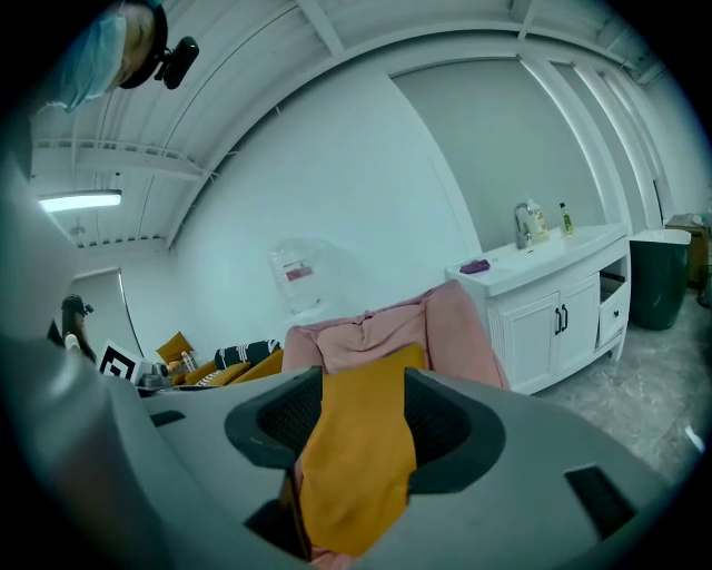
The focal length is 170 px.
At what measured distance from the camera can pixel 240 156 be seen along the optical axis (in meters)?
1.30

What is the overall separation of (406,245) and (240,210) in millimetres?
1621

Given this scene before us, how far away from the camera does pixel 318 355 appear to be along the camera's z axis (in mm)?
570

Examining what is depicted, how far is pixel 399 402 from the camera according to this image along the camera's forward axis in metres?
0.32

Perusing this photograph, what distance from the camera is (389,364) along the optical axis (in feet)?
1.36

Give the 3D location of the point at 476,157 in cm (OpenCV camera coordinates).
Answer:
(81.2, -88.6, 85.1)

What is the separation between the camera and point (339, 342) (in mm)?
532

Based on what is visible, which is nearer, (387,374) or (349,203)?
(387,374)

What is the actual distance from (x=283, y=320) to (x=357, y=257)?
929 mm

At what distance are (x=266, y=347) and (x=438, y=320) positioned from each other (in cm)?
170.3

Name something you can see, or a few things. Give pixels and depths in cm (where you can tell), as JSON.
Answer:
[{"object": "pillow", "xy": [356, 458]}, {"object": "pink chair", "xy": [456, 328], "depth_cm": 35.9}]

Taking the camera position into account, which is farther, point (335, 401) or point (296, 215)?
point (296, 215)

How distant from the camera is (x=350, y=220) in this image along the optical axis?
3.652ft

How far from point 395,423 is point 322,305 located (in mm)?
867

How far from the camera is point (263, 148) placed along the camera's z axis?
1.21 m

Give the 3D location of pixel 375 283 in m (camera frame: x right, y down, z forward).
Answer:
(0.112, -0.016, 1.147)

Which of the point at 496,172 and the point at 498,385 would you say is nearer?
the point at 498,385

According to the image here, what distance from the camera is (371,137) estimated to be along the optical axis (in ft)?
3.12
